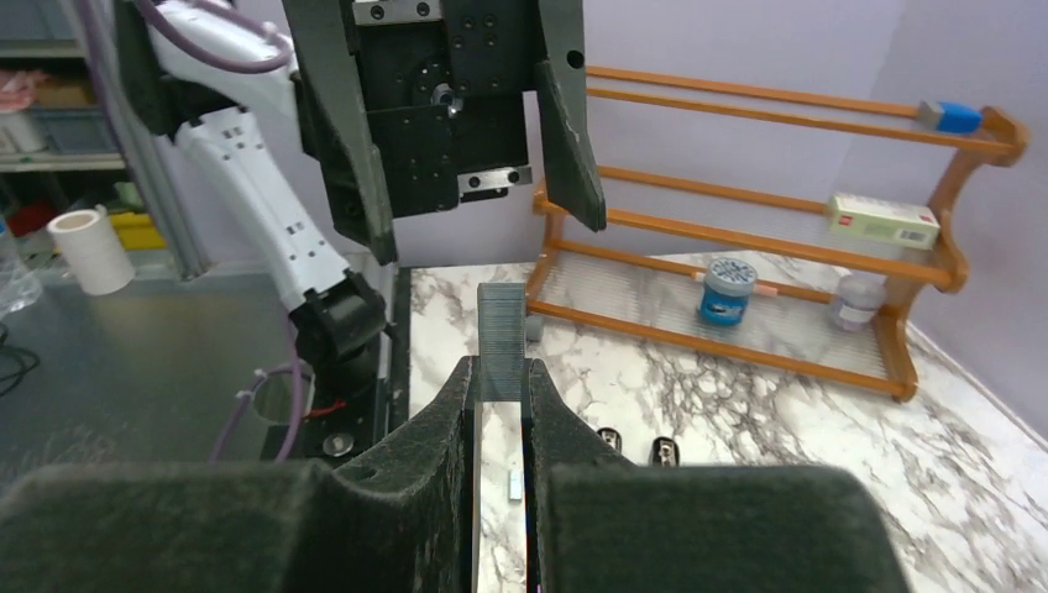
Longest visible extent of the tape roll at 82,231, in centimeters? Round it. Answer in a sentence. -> The longest measurement of the tape roll at 82,231 is around 12 centimeters.
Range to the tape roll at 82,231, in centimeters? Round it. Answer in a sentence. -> The tape roll at 82,231 sits 71 centimeters from the camera.
